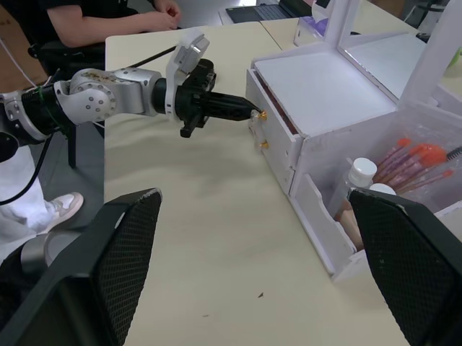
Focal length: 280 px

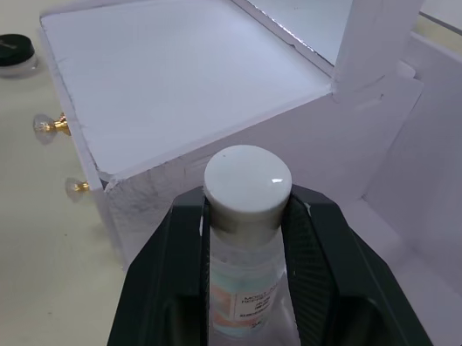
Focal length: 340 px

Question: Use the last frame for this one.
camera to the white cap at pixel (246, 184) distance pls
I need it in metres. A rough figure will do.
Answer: 0.09 metres

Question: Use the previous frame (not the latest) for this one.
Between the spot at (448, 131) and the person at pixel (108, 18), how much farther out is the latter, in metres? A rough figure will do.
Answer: 0.70 metres

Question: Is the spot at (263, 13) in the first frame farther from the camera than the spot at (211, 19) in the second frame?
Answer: yes

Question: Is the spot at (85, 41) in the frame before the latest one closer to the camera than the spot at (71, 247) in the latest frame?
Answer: no

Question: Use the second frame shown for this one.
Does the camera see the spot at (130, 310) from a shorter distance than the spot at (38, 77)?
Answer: yes

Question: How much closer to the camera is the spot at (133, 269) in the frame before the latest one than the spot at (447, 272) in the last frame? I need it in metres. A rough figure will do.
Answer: 0.15 metres

